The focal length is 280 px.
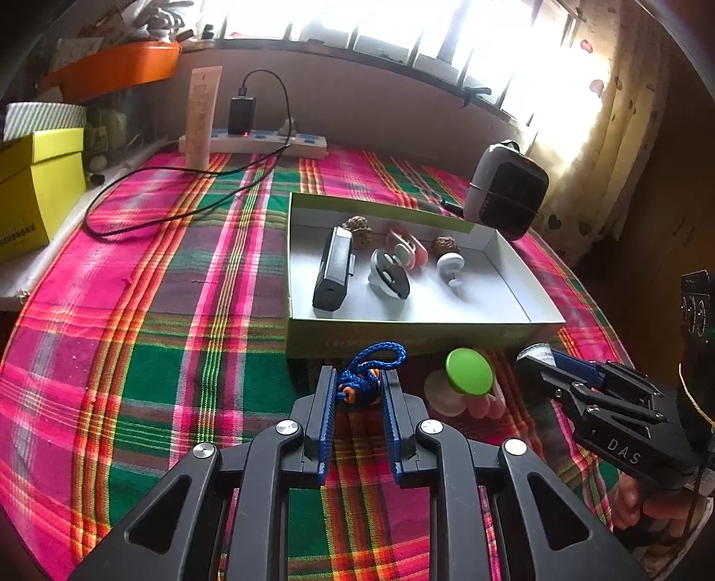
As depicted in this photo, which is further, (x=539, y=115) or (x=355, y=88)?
(x=539, y=115)

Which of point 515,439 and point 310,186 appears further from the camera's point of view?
point 310,186

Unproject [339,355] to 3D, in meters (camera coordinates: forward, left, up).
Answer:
(0.156, 0.011, -0.030)

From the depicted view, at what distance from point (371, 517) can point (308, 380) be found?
83 mm

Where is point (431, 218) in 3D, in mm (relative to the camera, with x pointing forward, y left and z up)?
(269, -76, 88)

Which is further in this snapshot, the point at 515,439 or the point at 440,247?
the point at 440,247

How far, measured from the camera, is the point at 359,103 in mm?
477

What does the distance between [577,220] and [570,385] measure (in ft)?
2.778

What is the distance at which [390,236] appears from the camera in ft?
0.820

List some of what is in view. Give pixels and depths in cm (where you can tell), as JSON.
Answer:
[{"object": "open box", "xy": [416, 333], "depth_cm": 15.4}, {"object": "blue braided cord", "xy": [369, 380]}]

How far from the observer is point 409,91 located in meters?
0.472

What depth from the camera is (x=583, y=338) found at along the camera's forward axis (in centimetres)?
26.2

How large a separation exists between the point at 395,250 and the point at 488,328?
115 mm

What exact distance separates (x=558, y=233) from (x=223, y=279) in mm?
905

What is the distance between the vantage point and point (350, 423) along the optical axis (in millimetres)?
138

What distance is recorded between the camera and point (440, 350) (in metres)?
0.177

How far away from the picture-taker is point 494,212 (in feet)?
1.112

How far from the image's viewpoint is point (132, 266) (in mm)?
164
